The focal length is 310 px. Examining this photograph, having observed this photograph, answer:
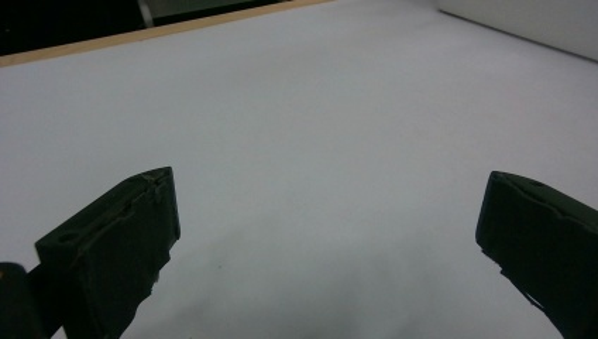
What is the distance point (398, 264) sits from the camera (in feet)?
0.513

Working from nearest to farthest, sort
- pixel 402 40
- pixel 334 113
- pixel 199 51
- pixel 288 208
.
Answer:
pixel 288 208 → pixel 334 113 → pixel 199 51 → pixel 402 40

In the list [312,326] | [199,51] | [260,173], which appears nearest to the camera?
[312,326]

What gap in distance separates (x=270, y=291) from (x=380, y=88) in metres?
0.212

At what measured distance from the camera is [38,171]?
0.203m

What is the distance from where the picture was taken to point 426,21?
40.8cm

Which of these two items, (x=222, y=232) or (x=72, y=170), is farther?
(x=72, y=170)

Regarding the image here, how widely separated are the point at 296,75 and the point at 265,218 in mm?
172

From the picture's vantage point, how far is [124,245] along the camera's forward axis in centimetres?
6.5

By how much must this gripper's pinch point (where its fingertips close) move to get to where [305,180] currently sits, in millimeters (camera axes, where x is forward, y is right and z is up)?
(85, -6, 1)

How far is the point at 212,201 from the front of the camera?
18.6cm

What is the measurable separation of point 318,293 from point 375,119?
152 millimetres

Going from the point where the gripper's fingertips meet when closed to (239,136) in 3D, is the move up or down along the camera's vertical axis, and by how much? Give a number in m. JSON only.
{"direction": "up", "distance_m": 0.033}

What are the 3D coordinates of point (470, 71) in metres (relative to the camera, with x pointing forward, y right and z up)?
(0.308, 0.173, 0.100)

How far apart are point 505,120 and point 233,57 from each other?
0.266 m

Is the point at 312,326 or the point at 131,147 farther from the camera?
the point at 131,147

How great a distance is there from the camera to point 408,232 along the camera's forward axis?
17.0 cm

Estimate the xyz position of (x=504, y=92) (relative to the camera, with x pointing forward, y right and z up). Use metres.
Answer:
(0.279, 0.188, 0.071)

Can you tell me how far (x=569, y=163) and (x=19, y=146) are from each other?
393 mm

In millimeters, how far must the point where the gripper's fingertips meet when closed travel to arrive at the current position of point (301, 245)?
61

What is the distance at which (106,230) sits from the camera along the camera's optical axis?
60 millimetres

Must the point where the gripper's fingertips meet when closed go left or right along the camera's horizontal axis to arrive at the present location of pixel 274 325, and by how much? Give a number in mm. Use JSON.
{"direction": "left", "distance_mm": 21}

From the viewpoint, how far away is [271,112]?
0.255m

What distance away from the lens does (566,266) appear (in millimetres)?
66

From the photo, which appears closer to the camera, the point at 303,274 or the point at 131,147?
the point at 303,274

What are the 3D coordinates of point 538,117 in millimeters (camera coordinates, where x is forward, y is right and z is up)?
(250, 197, 43)

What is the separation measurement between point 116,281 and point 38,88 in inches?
12.37
